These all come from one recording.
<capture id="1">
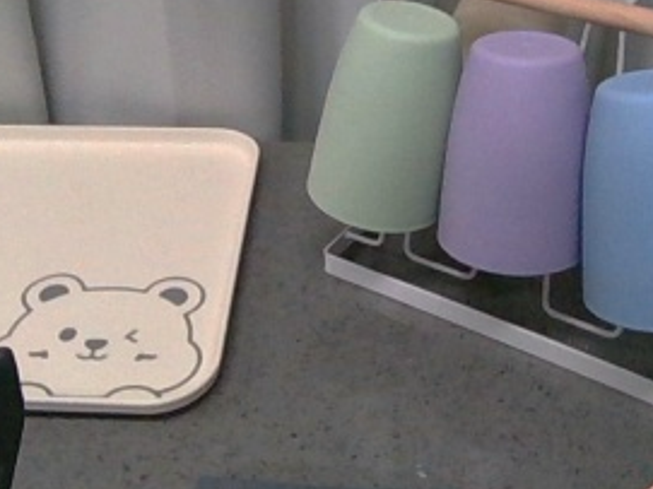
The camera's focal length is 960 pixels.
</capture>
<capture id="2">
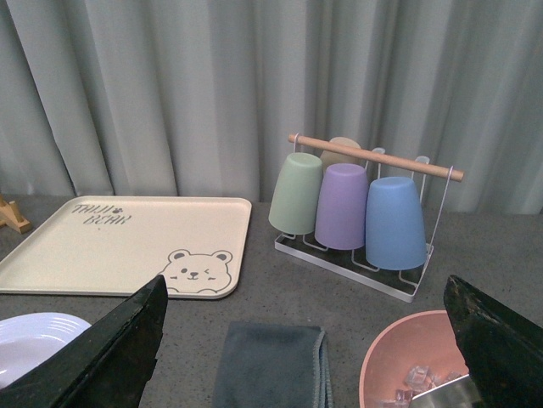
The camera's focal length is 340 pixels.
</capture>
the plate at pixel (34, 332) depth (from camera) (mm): 388
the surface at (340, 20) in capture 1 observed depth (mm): 662
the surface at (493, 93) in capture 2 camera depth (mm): 579
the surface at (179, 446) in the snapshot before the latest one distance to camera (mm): 470
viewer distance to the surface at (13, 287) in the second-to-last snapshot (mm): 565
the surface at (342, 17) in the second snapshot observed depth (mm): 557
